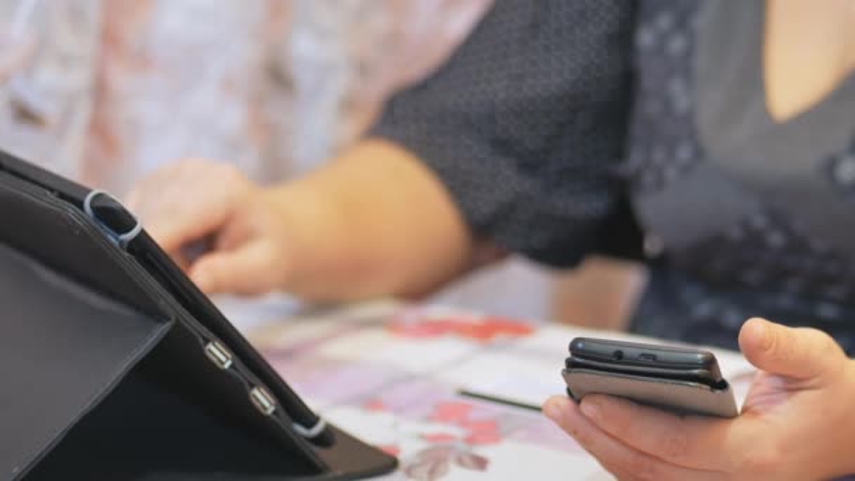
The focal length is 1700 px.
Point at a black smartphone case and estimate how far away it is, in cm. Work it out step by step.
Pixel: (650, 390)
Edge pixels: (561, 374), (736, 404)
Span in pixels = sqrt((736 - 561)**2 + (404 - 374)**2) = 178 px
Real span ~ 7.3 cm
Depth = focal length * real span / span in pixels = 1700 * 7.3 / 178 = 69.7 cm
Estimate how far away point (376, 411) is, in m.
0.905
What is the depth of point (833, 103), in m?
1.010
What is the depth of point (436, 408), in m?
0.910
